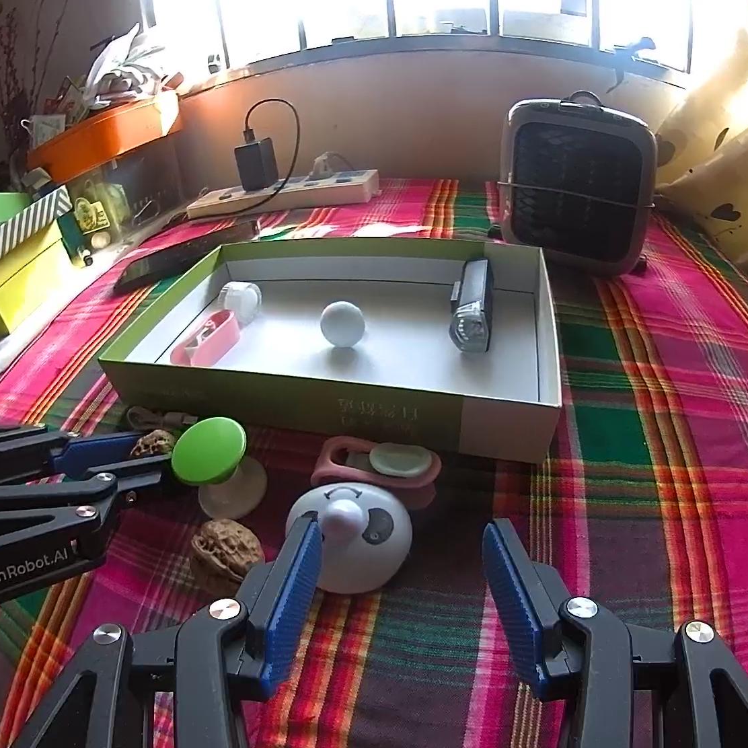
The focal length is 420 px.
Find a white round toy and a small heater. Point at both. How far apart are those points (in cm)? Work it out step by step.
White round toy: pixel (366, 527), depth ~ 13.7 cm
Small heater: pixel (578, 165), depth ~ 22.8 cm
Offset across the image ~ 25.5 cm
Depth offset = 22.8 - 13.7 = 9.1 cm
Distance = sqrt(offset across the image**2 + depth offset**2) = sqrt(25.5**2 + 9.1**2) = 27.1 cm
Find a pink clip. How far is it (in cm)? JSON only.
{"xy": [216, 335], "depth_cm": 22.7}
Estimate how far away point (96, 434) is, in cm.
20.4
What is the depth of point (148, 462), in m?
0.145
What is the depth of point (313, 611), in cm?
13.5
